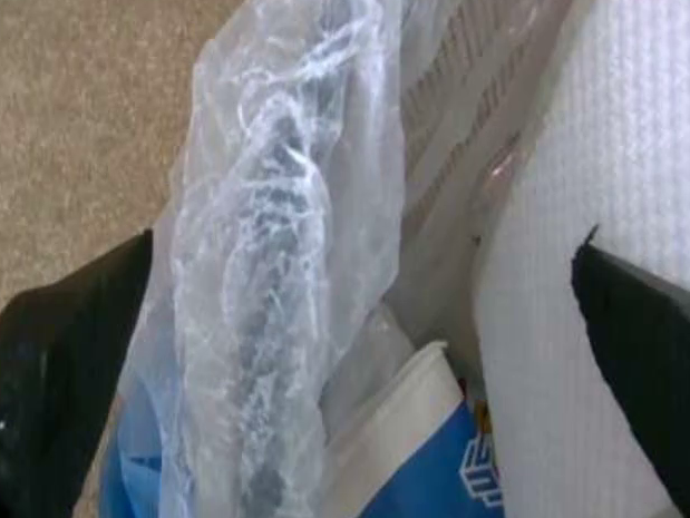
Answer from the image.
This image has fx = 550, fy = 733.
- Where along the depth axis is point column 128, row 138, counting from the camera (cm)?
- About 37.9 centimetres.
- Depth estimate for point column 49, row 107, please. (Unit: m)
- The depth is 0.374 metres.
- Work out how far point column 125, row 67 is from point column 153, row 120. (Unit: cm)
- Approximately 4.0 centimetres.
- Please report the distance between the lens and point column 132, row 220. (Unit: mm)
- It's roughly 363 millimetres from the lens.
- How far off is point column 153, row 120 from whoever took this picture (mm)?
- 386 millimetres or so.
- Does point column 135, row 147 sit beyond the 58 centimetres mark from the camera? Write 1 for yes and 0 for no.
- 0
